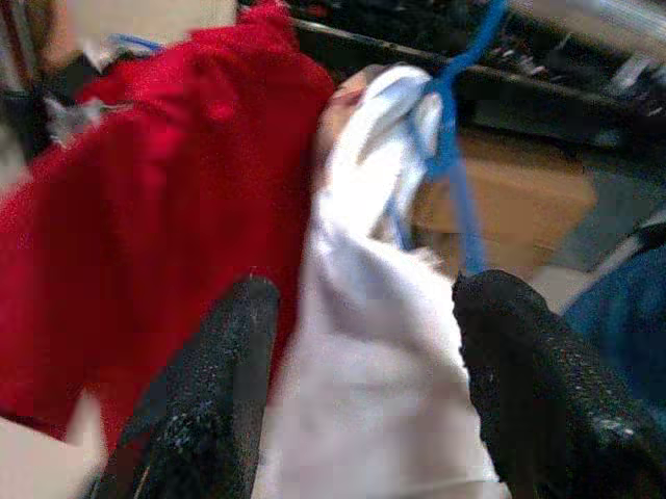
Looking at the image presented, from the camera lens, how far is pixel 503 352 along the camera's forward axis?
79 mm

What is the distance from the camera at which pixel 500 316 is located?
0.080m

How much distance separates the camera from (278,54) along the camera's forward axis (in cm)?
22.9

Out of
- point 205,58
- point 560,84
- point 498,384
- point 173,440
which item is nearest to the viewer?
point 173,440

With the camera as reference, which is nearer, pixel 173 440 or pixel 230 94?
pixel 173 440

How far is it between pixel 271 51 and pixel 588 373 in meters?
0.216

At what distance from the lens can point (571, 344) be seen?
0.067m

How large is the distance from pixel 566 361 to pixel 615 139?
1074mm

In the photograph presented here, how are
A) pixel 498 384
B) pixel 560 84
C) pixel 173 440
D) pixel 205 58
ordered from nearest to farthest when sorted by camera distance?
1. pixel 173 440
2. pixel 498 384
3. pixel 205 58
4. pixel 560 84

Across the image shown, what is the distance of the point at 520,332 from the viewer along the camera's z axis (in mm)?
73

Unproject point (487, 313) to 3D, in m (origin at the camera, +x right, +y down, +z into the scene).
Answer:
(0.031, 0.013, 0.084)

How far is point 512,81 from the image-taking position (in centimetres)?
84.3

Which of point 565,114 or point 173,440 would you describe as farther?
point 565,114

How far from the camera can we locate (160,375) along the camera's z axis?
0.066 meters

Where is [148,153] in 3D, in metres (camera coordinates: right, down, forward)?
(-0.084, -0.043, 0.190)

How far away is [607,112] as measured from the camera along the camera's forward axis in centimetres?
88.6

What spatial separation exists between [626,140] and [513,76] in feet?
1.060

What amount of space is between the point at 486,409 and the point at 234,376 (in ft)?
0.177

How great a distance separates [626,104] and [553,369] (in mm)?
1077

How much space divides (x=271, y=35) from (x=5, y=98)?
234 mm

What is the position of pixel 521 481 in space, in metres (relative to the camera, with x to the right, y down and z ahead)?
(0.032, 0.040, 0.072)

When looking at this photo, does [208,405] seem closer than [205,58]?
Yes

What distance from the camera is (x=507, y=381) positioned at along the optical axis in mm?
78
